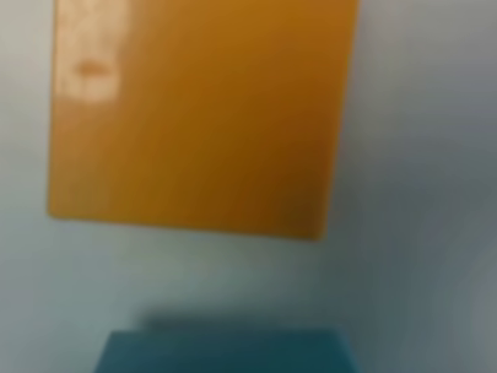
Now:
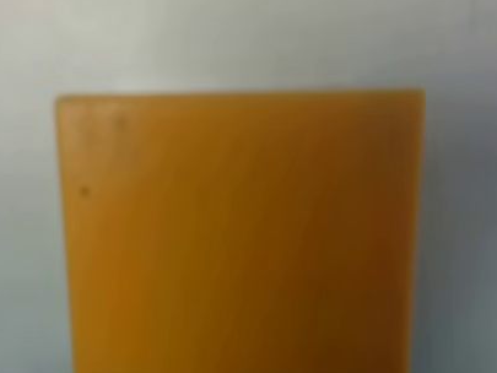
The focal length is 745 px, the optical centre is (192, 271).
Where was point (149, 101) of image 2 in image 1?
out of view
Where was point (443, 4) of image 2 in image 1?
out of view
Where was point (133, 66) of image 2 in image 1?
out of view
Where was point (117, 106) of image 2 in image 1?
out of view
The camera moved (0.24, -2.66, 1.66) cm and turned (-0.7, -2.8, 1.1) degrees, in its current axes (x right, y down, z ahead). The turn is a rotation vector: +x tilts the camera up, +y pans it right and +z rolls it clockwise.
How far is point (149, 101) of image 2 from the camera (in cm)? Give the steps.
Same point in image 1: out of view, so can't triangulate
Depth ≈ 9.0 cm
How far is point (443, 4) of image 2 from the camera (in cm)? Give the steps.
Same point in image 1: out of view, so can't triangulate
Depth ≈ 12.0 cm
